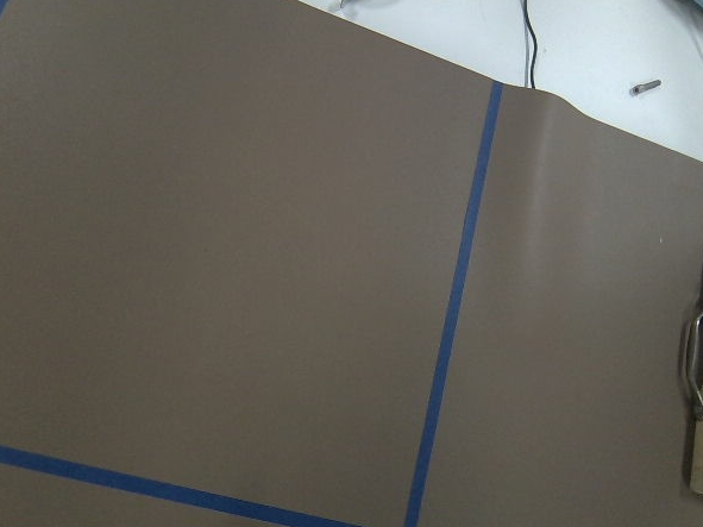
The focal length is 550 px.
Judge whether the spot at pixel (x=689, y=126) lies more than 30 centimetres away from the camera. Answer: Yes
